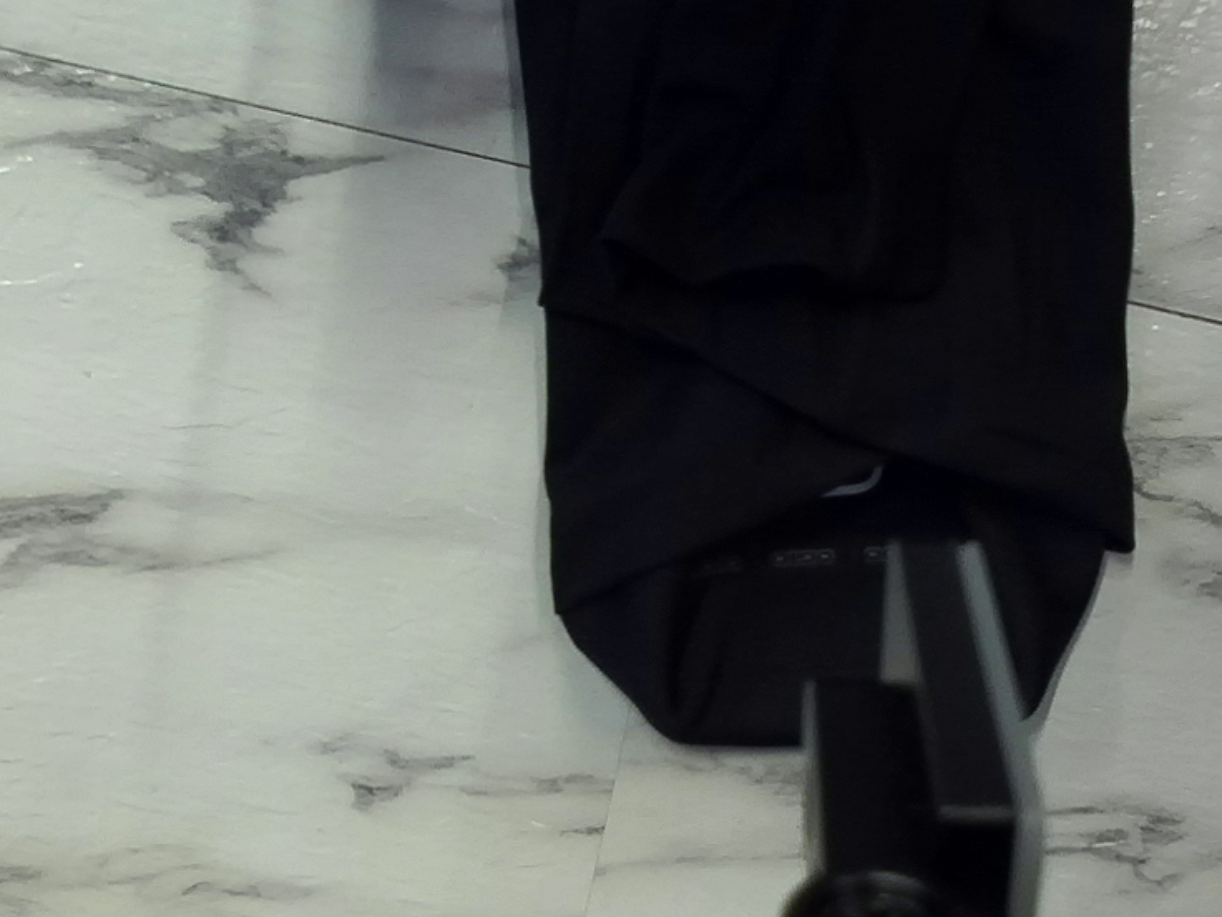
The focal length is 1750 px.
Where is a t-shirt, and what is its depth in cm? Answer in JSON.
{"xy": [839, 75], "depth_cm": 50.0}
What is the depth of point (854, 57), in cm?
50.4
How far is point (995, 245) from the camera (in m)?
0.539
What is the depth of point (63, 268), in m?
0.511
